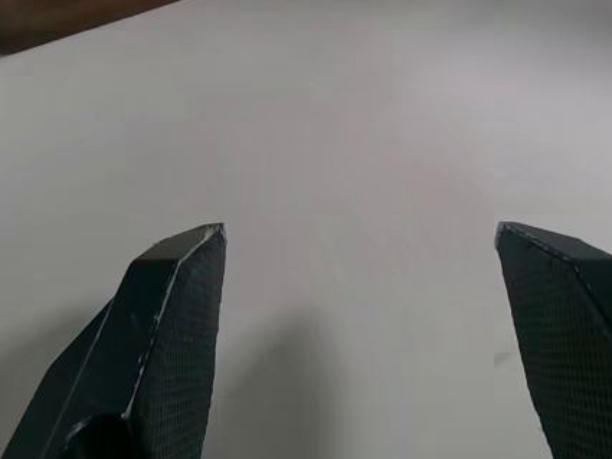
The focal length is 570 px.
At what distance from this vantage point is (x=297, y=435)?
0.115 m

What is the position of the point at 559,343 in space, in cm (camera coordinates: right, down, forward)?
(3.6, 1.6, 8.1)

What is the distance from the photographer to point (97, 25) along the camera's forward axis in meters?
0.197

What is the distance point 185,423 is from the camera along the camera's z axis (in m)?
0.077

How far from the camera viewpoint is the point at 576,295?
0.245ft

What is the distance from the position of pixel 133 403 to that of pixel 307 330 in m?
0.072

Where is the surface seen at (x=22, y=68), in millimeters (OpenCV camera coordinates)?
(-90, -51, 177)

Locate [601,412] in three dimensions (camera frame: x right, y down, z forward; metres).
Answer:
(0.036, 0.022, 0.070)

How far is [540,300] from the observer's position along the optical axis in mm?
87

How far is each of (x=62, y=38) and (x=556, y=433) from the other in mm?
186

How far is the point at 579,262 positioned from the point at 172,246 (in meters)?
0.059

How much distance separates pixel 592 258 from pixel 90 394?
6.6 centimetres

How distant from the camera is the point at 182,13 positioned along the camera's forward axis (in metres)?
0.211

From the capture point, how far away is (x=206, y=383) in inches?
3.62

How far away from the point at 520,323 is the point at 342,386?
0.141 ft

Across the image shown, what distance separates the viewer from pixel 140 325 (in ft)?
0.226

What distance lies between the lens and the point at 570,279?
3.02 inches

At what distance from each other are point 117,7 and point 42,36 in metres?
0.029
